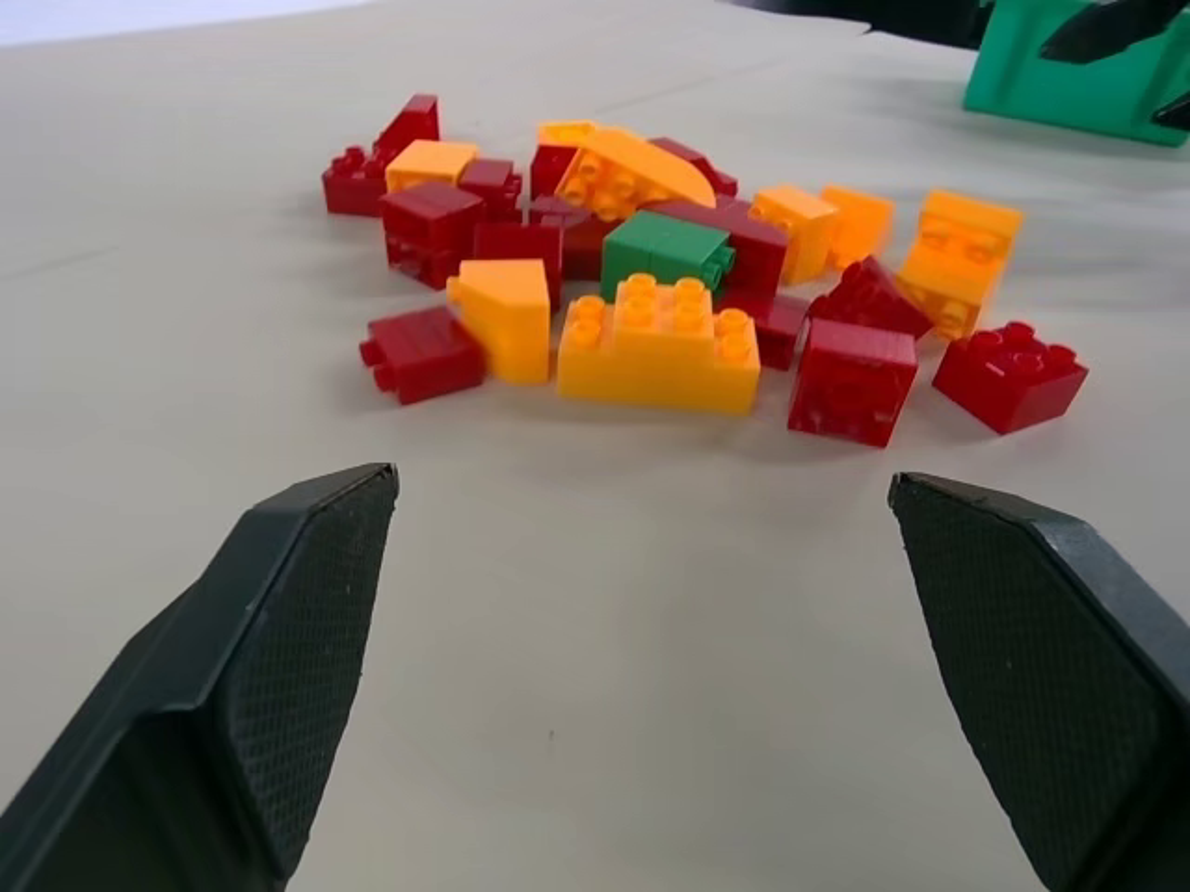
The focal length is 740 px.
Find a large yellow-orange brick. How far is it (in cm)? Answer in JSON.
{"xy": [659, 348], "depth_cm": 21.9}
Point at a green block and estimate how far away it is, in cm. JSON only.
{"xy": [672, 249], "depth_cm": 24.8}
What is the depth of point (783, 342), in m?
0.246
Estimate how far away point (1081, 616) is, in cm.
6.4
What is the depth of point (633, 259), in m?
0.252
